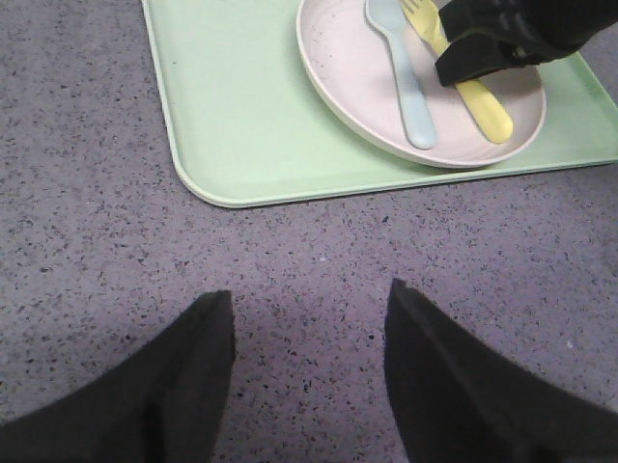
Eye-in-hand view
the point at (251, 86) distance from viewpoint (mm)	328
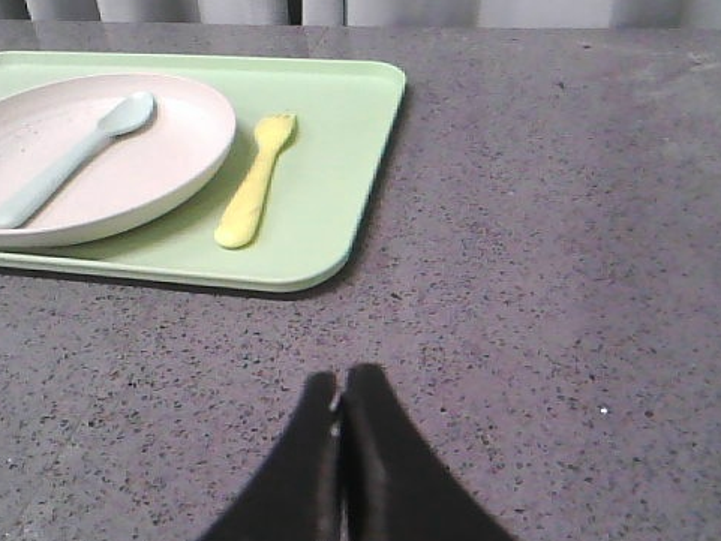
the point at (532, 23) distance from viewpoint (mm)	642
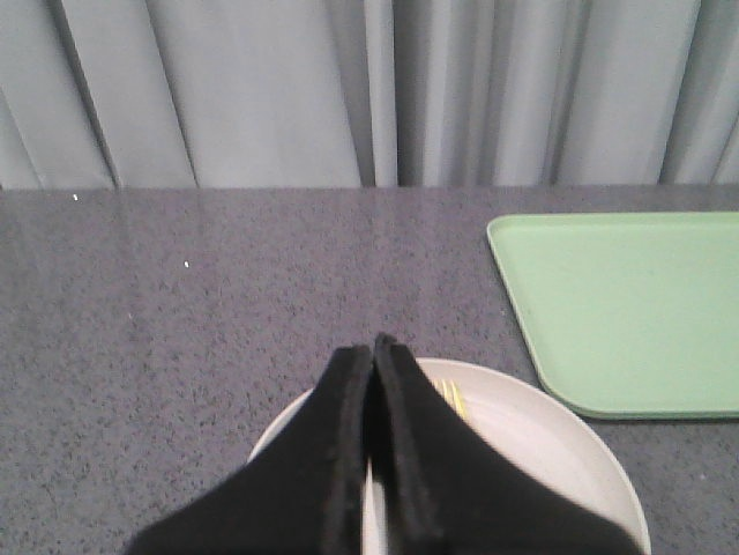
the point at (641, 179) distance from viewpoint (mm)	670
